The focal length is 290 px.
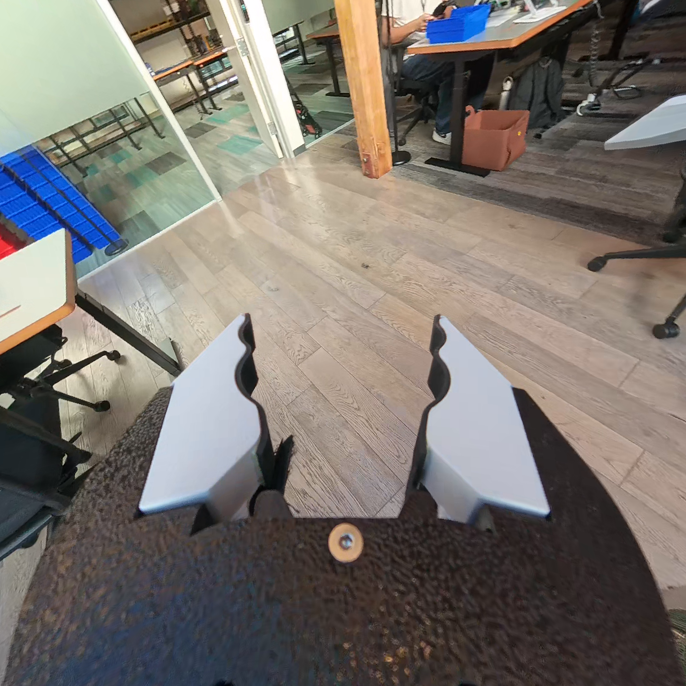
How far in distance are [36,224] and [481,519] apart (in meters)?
4.00

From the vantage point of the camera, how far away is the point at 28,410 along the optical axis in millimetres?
1051

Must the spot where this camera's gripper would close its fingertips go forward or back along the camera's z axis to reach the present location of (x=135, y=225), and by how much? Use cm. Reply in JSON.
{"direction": "forward", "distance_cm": 302.3}

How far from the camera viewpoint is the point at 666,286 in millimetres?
1271

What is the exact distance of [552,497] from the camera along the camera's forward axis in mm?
60

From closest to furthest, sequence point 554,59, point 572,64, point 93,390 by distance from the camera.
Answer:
point 93,390 → point 554,59 → point 572,64

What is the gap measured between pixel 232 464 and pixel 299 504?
1.20 metres

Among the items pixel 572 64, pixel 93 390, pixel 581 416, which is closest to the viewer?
pixel 581 416

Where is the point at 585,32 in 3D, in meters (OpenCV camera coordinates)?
(2.761, -3.539, 3.283)

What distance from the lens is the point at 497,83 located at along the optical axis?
2.94 m

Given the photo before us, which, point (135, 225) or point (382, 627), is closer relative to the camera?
point (382, 627)

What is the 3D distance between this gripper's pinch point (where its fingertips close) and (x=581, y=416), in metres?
1.28

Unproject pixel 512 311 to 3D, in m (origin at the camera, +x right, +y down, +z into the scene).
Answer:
(0.813, -0.150, 1.383)

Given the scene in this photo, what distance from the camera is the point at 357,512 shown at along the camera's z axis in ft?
3.41

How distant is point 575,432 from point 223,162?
4.49 meters

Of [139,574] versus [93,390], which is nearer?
[139,574]

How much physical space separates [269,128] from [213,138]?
6.865 feet

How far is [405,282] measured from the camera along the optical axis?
65.83 inches

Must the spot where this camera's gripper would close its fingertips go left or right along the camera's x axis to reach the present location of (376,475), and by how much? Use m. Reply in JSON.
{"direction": "right", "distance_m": 0.129}

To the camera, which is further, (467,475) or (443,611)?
(467,475)

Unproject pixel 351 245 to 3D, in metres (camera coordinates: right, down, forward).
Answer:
(0.059, -0.682, 2.008)

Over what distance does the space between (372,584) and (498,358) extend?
1.39m

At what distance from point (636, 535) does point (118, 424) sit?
2.18m

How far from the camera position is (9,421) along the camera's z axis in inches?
32.77

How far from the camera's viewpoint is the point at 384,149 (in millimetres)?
2358

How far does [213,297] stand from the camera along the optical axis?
6.659 ft

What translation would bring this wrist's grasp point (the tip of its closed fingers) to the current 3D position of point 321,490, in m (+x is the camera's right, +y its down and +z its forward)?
(-0.084, 0.587, 0.961)
